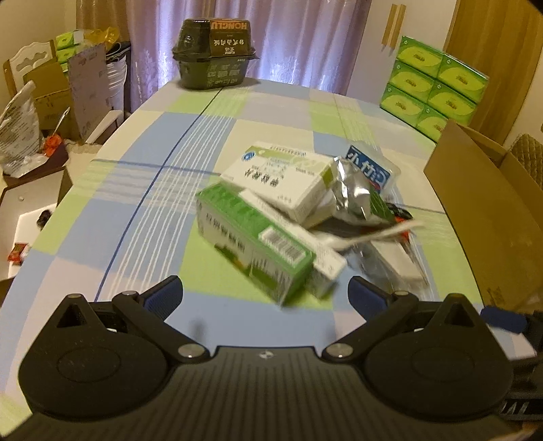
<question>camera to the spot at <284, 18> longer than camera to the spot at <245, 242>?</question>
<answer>yes</answer>
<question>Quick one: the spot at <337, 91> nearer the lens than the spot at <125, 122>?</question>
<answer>no</answer>
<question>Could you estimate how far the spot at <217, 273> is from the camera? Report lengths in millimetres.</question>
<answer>233</answer>
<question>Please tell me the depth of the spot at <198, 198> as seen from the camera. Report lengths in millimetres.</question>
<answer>223</answer>
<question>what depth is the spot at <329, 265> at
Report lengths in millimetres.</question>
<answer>210</answer>
